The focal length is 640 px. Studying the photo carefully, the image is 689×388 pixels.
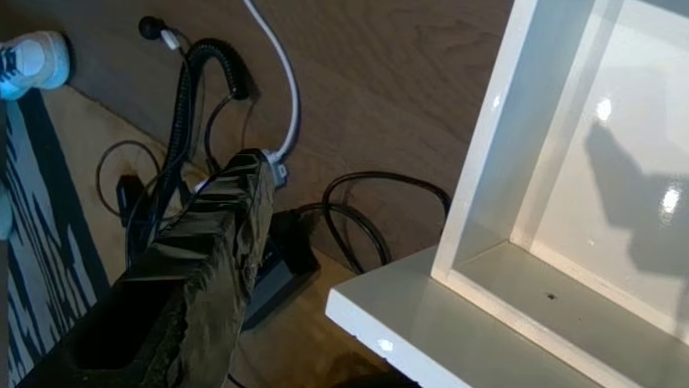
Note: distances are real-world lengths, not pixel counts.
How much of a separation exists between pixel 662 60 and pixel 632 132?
0.137ft

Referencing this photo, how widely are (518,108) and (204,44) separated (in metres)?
0.766

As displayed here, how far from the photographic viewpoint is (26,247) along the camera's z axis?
1.718 metres

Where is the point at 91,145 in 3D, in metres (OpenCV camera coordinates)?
(-0.494, -0.095, 1.393)

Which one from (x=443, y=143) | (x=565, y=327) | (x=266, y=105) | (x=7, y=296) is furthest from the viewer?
(x=7, y=296)

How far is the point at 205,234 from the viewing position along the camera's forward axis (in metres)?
0.101

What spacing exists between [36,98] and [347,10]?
3.120 feet

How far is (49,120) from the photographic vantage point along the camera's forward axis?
4.930 ft

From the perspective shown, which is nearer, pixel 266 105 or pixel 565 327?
pixel 565 327

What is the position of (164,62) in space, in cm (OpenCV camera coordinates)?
(-29.1, -21.8, 114.3)

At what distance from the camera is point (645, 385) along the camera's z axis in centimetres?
29.0

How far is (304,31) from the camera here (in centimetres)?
90.1

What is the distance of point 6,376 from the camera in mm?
1964

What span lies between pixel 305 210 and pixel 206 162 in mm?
247

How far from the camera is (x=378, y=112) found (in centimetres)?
83.8

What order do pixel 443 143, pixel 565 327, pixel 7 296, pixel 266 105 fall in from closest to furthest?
pixel 565 327, pixel 443 143, pixel 266 105, pixel 7 296

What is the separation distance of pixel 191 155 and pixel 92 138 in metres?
0.336

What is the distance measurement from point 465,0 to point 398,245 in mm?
324

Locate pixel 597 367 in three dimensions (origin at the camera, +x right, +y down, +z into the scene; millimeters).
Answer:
(125, 87, 301)

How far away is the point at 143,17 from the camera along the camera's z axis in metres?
1.113

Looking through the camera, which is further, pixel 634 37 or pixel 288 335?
pixel 288 335

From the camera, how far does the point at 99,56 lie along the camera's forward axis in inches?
50.76

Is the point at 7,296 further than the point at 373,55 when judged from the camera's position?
Yes
